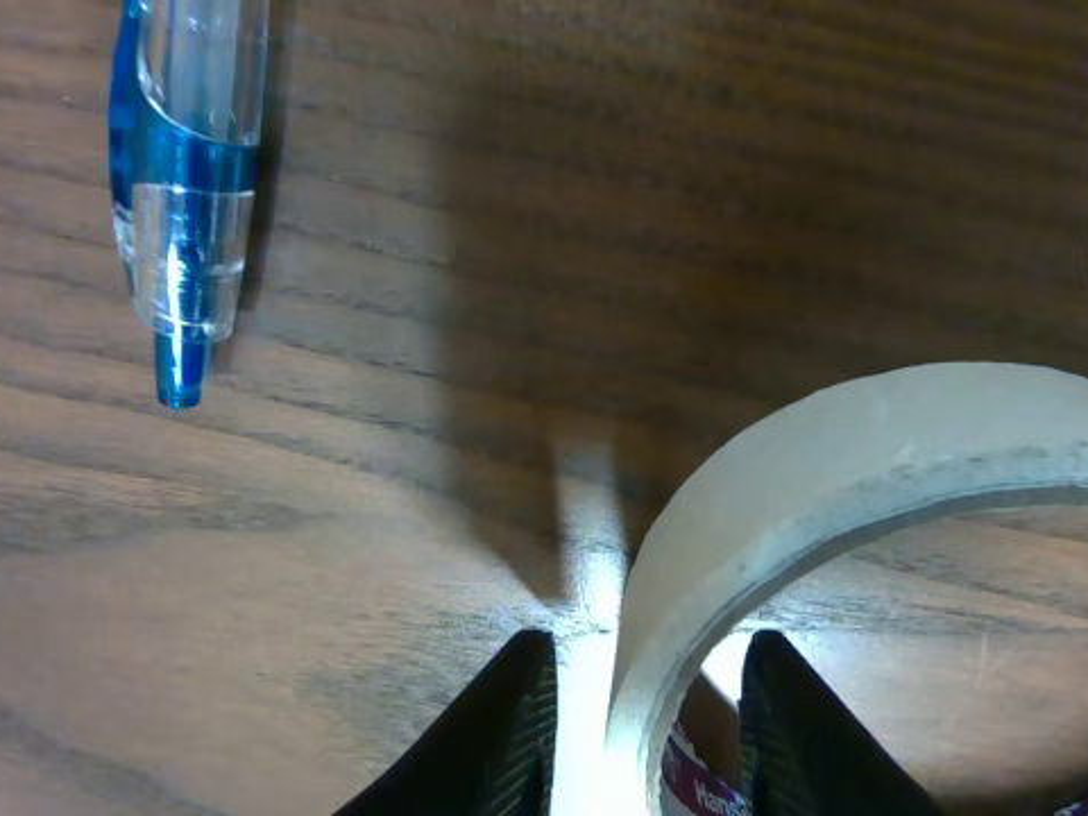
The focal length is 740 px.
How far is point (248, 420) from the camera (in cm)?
9.7
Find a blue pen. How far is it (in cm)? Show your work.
Position in the image: (187, 98)
Endpoints: (113, 196), (253, 207)
Size in the image = sqrt((253 - 113)^2 + (207 - 196)^2) = 140 px
Real size ≈ 1.4 cm
Depth = focal length * real size / size in the image = 740 * 1.4 / 140 = 7.4 cm
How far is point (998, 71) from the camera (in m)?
0.078
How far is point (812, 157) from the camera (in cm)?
8.2
